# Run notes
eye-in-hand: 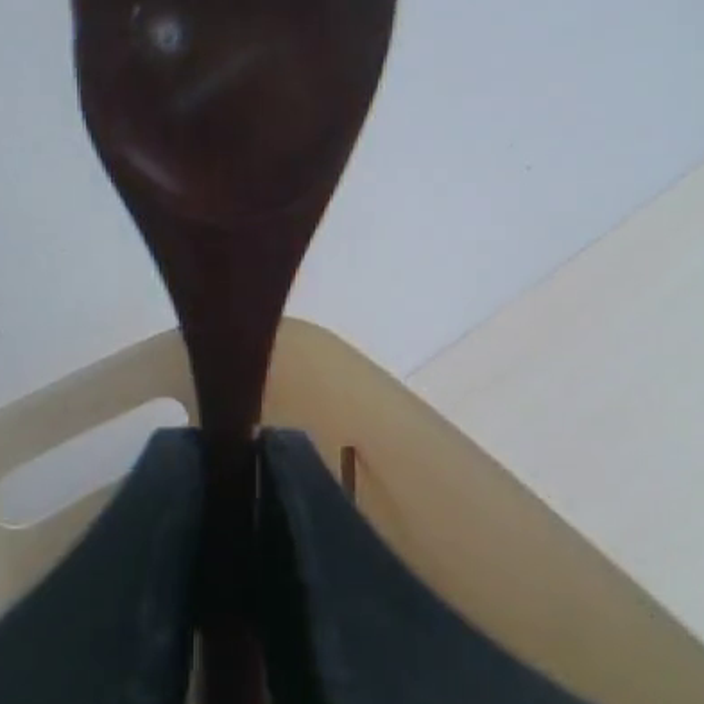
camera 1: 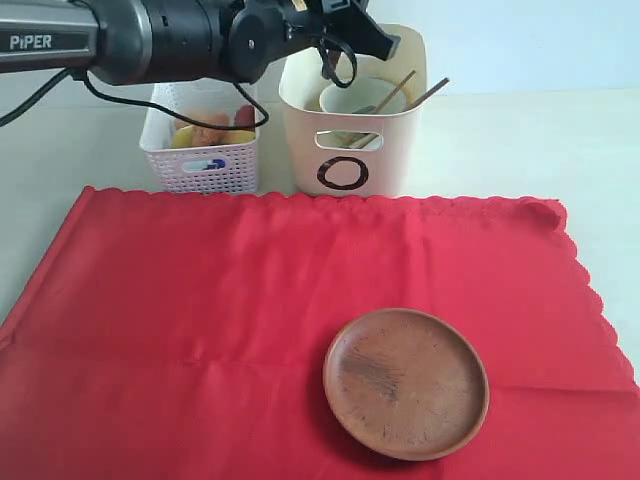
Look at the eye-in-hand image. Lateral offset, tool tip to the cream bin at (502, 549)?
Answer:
right: 2.9 inches
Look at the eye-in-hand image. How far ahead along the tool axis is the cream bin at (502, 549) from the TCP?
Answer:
4.0 inches
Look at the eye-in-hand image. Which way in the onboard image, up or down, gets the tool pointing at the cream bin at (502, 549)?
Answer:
down
